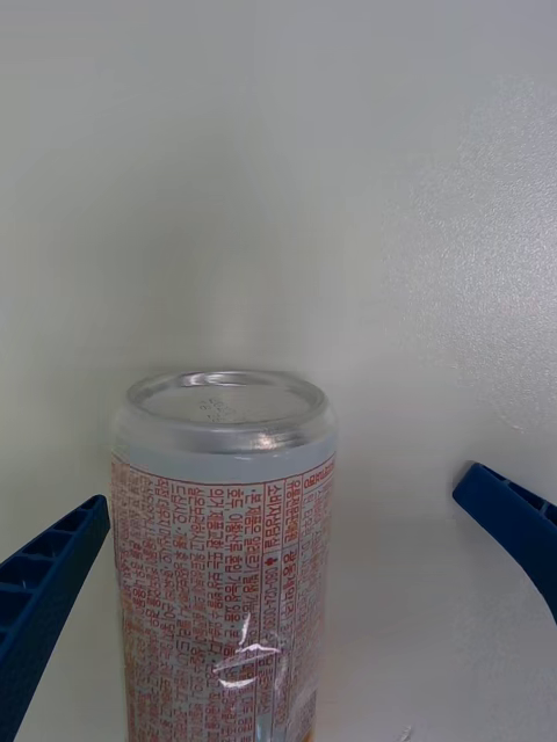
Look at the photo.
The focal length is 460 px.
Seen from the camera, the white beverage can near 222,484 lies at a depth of 8.5 centimetres.
